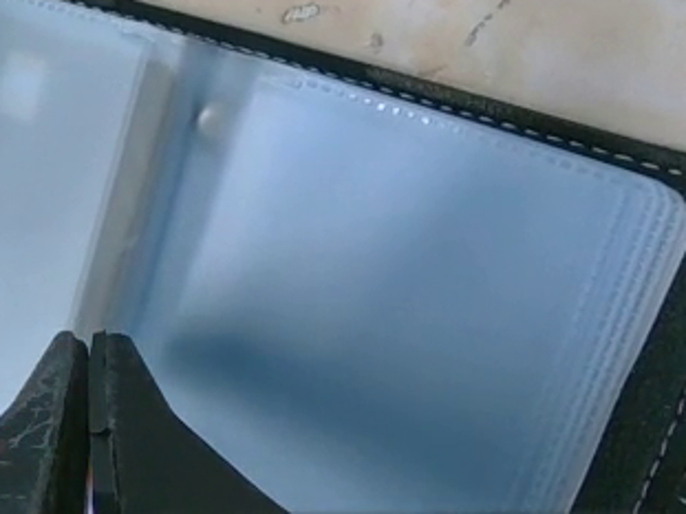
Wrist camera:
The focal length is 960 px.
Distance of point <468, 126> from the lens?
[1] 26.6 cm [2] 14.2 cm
[2]
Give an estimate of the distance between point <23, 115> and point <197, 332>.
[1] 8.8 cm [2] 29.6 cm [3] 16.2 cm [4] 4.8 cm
[4]
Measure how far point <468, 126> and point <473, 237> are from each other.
1.6 cm
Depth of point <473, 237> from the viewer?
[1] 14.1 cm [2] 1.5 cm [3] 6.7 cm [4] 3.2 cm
[1]
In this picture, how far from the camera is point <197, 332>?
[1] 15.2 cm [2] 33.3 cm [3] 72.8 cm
[1]
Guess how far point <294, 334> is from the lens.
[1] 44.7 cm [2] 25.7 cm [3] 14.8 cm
[3]
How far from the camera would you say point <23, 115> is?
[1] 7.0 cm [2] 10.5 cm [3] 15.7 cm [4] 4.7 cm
[3]
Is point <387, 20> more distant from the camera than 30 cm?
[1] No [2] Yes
[1]
